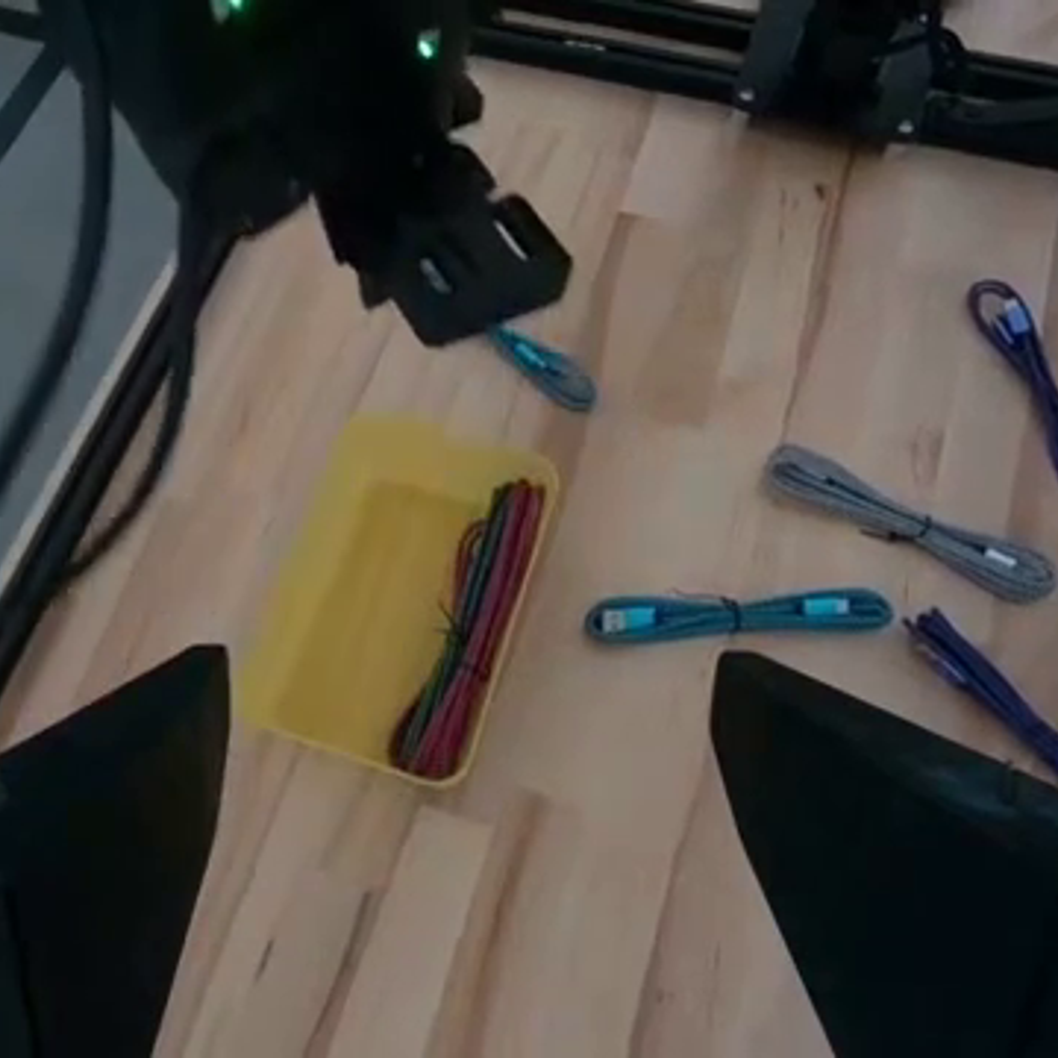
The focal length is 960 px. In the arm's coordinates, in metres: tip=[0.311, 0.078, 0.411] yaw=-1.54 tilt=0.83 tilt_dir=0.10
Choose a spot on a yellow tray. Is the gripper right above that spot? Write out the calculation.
Yellow tray: at (348, 645)
Going straight down, the gripper lands at: (495, 953)
Error right in the image ≈ -0.078 m
Error up in the image ≈ 0.164 m
Image right, in the arm's axes = (cos(yaw), sin(yaw)) = (cos(-1.54), sin(-1.54)) = (0.031, -1.000)
Image up, in the arm's axes = (-sin(yaw), cos(yaw)) = (1.000, 0.031)
Move = error right × image right + error up × image up = -0.078 × (0.031, -1.000) + 0.164 × (1.000, 0.031) = (0.162, 0.083) m
New position = tip + move = (0.311, 0.078) + (0.162, 0.083) = (0.473, 0.161) m
Distance to move = √(0.162² + 0.083²) = 0.182 m
Lined up (within 0.02 m)? 0.182 ≥ 0.02, so no
